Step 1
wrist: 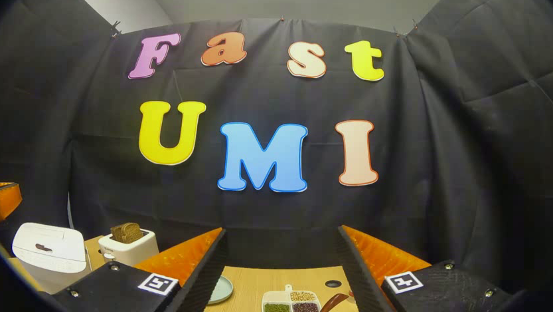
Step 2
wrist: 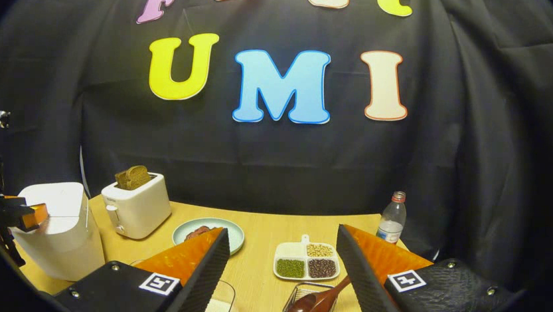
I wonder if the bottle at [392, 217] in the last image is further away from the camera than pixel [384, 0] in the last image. No
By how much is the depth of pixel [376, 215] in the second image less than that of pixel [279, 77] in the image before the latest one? 20.7 centimetres
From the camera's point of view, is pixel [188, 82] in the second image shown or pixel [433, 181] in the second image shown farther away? Pixel [188, 82] in the second image shown
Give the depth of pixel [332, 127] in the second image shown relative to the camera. 73.1 centimetres
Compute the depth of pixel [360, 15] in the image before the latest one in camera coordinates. 159.3 centimetres
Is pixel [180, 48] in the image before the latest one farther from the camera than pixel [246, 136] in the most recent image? Yes
